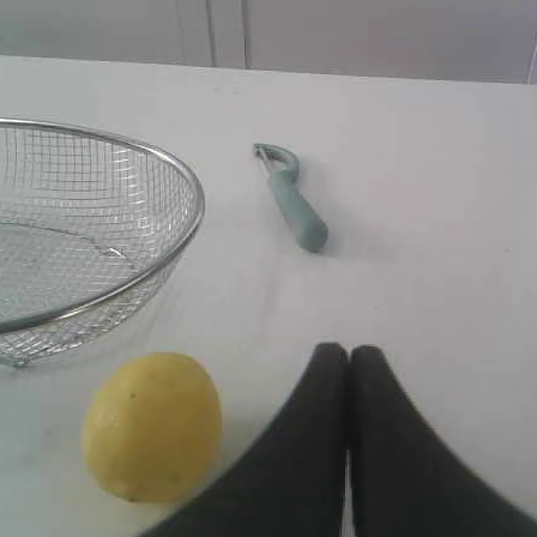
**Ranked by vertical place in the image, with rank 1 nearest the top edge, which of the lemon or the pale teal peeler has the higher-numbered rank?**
the lemon

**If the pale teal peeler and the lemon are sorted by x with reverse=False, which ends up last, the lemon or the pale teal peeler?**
the pale teal peeler

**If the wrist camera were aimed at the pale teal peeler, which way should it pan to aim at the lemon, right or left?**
left

